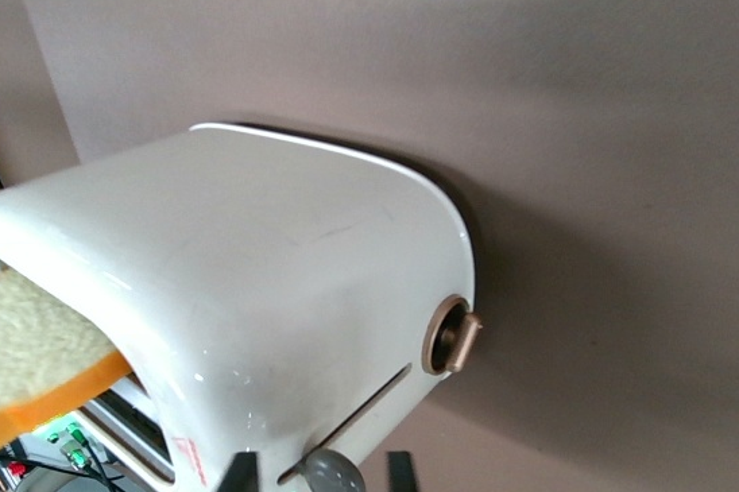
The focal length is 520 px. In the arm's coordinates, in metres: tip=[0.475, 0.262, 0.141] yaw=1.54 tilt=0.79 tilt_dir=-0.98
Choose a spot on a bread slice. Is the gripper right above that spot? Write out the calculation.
Bread slice: at (11, 360)
Where the gripper would land: (528, 273)
Offset right in the picture ≈ -0.144 m
Offset up in the picture ≈ -0.009 m
Picture right, in the arm's axes = (cos(yaw), sin(yaw)) = (cos(1.54), sin(1.54)) = (0.031, 1.000)
Picture up, in the arm's axes = (-sin(yaw), cos(yaw)) = (-1.000, 0.031)
Move = offset right × picture right + offset up × picture up = -0.144 × (0.031, 1.000) + (-0.009) × (-1.000, 0.031) = (0.005, -0.144) m
New position = tip + move = (0.475, 0.262) + (0.005, -0.144) = (0.480, 0.118) m
Distance to move = √(0.005² + (-0.144)²) = 0.144 m
Lined up (within 0.02 m)? 0.144 ≥ 0.02, so no
